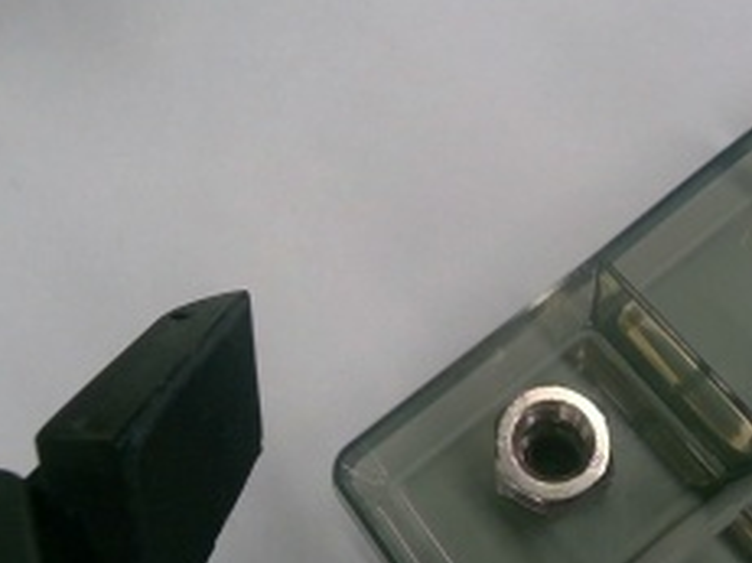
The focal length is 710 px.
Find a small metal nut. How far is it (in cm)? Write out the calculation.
Pixel: (555, 427)
Endpoints: (553, 388), (553, 502)
Span in pixels = 502 - 388 = 114 px
Real span ≈ 2.4 cm
Distance = focal length × real span / span in pixels = 710 × 2.4 / 114 = 14.9 cm
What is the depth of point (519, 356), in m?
0.158
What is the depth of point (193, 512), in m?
0.077
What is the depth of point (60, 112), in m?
0.217
